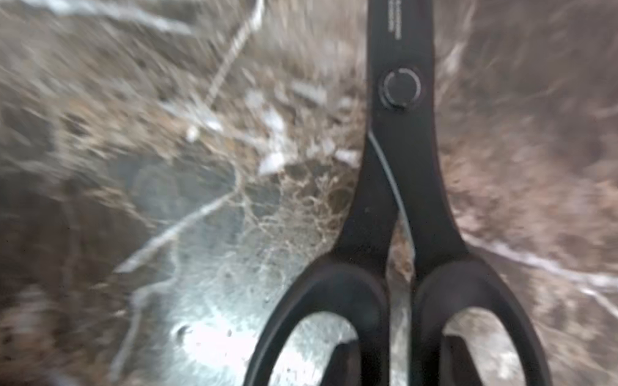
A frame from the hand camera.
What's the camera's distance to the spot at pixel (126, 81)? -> approximately 13.9 cm
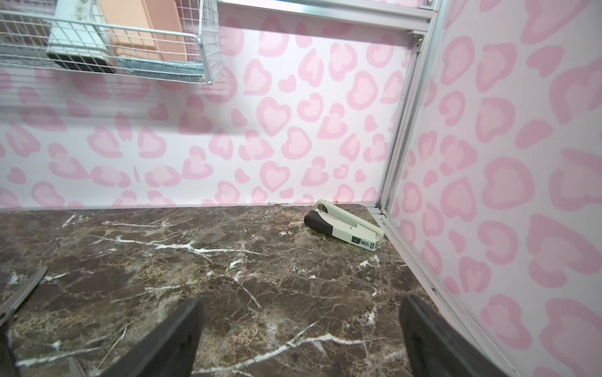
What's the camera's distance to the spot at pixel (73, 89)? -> approximately 39.7 cm
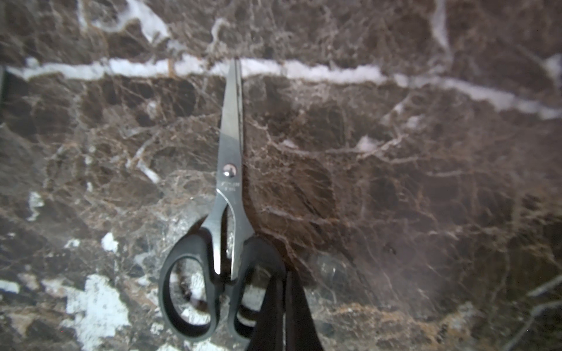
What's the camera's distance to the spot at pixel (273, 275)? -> approximately 9.3 cm
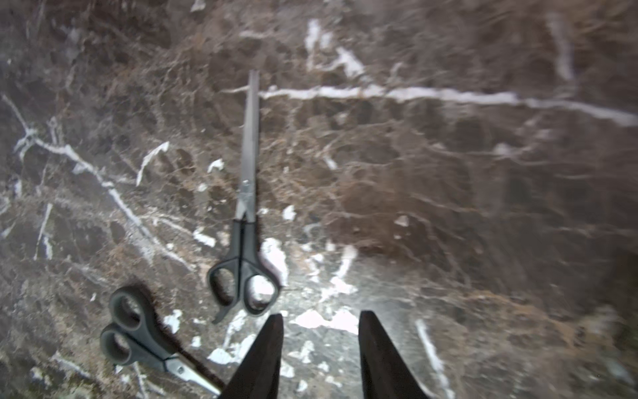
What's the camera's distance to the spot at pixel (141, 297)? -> approximately 17.4 cm
